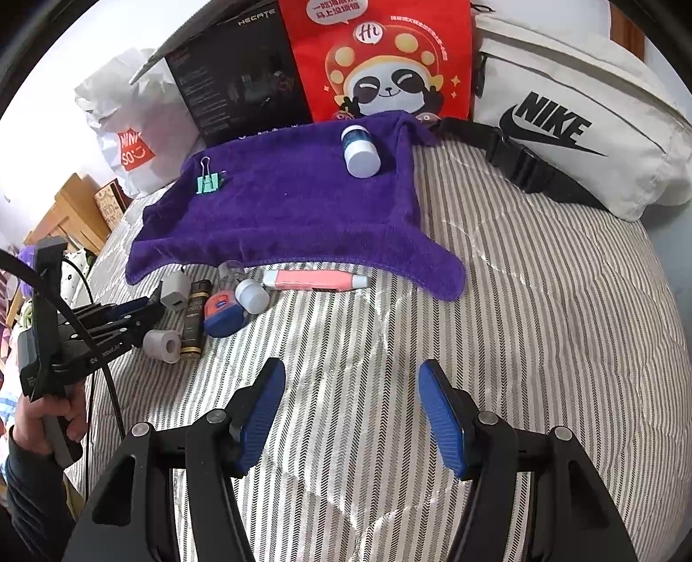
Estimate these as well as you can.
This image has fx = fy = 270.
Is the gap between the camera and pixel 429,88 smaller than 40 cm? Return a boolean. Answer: true
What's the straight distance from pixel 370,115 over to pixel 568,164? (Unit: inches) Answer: 10.2 in
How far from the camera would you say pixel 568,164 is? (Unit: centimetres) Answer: 21.4 cm
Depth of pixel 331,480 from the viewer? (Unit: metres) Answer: 0.136 m
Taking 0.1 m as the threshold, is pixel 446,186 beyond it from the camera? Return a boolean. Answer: true
